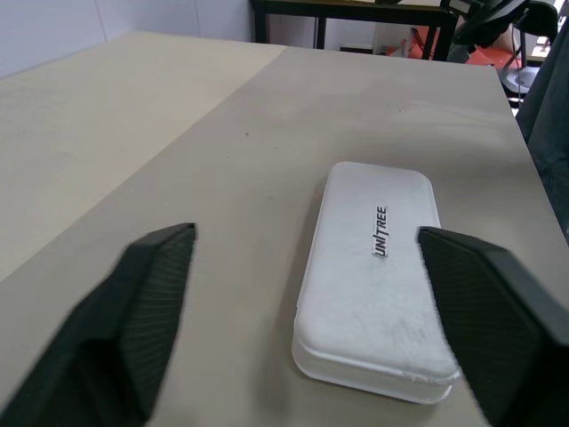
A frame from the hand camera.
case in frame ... Yes
